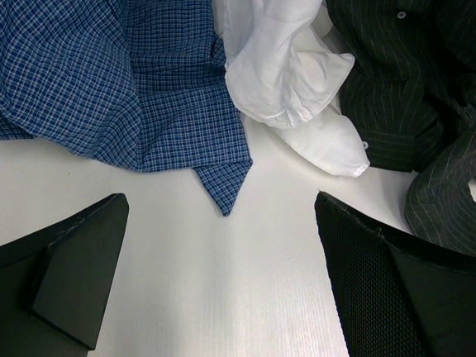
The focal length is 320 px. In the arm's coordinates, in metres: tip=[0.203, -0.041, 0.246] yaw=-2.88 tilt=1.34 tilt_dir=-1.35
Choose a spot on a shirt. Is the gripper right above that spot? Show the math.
Shirt: pixel (94, 57)
Where the gripper would land: (182, 271)
Offset right in the picture: about -0.112 m
Offset up in the picture: about 0.203 m
Picture right, in the arm's axes = (cos(yaw), sin(yaw)) = (cos(-2.88), sin(-2.88)) = (-0.966, -0.259)
Picture up, in the arm's axes = (-sin(yaw), cos(yaw)) = (0.259, -0.966)
Move = offset right * picture right + offset up * picture up = -0.112 * (-0.966, -0.259) + 0.203 * (0.259, -0.966) = (0.161, -0.167) m
New position = tip + move = (0.203, -0.041) + (0.161, -0.167) = (0.364, -0.208) m
Length of the move = sqrt(0.161^2 + (-0.167)^2) = 0.232 m
Lined up (within 0.02 m)? 0.232 >= 0.02, so no
